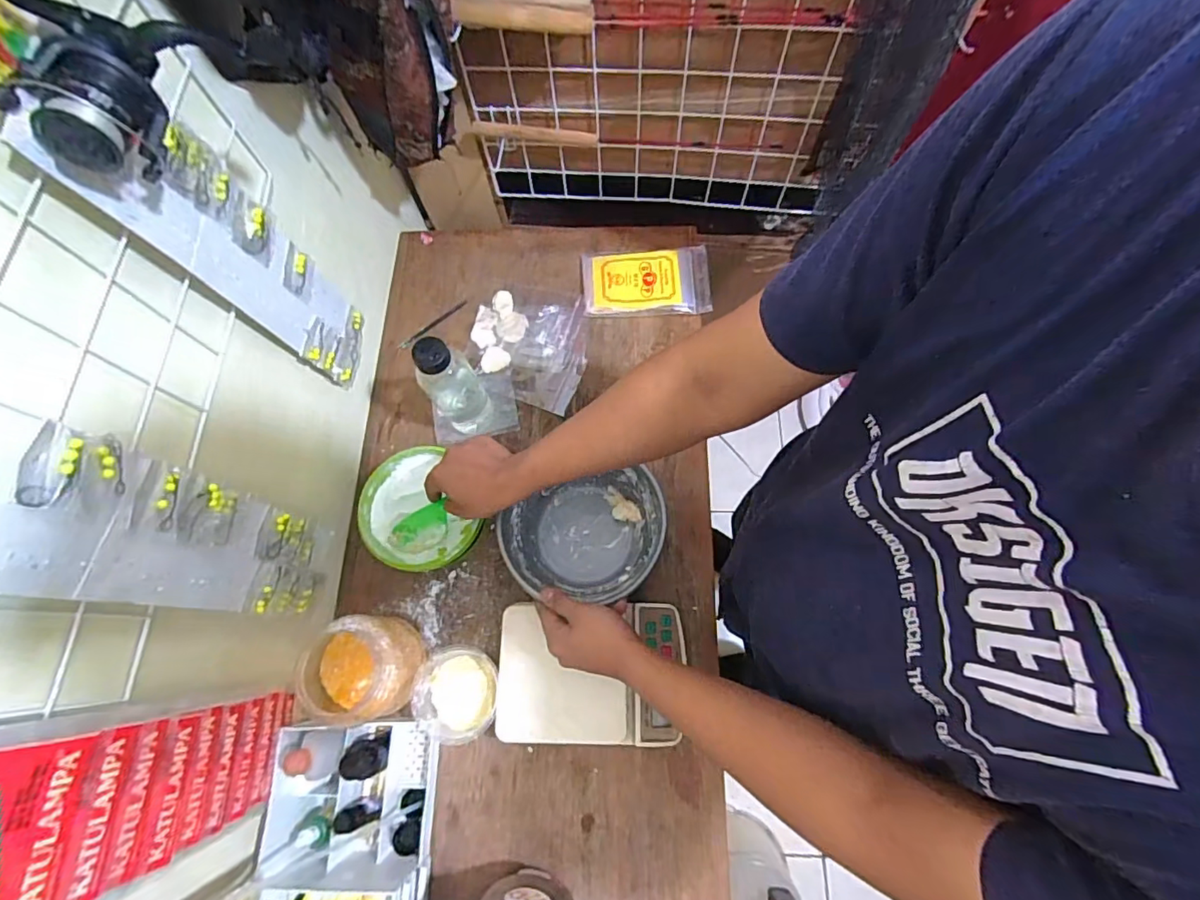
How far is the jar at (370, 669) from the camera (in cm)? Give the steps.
Opposite edges: (301, 668), (421, 667)
True size ≈ 14.0 cm
Size in the image = √((421 − 301)² + (668 − 667)²) = 120 px
Focal length ≈ 530 px
Depth = focal length × true size ÷ size in the image = 530 × 14.0 ÷ 120 = 61.8 cm
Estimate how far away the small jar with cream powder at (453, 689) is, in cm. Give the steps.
Opposite edges: (453, 647), (453, 745)
True size ≈ 11.6 cm
Size in the image = 745 − 647 = 98 px
Depth = focal length × true size ÷ size in the image = 530 × 11.6 ÷ 98 = 62.7 cm
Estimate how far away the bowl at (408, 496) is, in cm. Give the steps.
Opposite edges: (384, 460), (443, 568)
True size ≈ 16.3 cm
Size in the image = √((443 − 384)² + (568 − 460)²) = 123 px
Depth = focal length × true size ÷ size in the image = 530 × 16.3 ÷ 123 = 70.2 cm
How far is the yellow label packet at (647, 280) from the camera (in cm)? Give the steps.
Opposite edges: (583, 290), (709, 279)
True size ≈ 19.9 cm
Size in the image = √((709 − 583)² + (290 − 279)²) = 126 px
Depth = focal length × true size ÷ size in the image = 530 × 19.9 ÷ 126 = 83.7 cm
